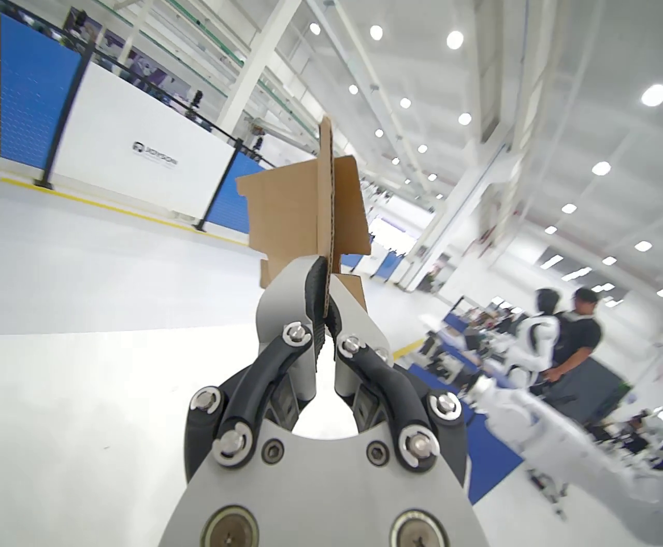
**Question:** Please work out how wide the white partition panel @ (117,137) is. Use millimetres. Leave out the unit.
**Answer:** 888

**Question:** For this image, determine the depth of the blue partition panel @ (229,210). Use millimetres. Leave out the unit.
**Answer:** 3092

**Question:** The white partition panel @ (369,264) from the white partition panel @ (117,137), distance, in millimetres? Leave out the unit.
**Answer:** 5203

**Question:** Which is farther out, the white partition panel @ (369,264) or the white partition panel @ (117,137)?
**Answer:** white partition panel @ (369,264)

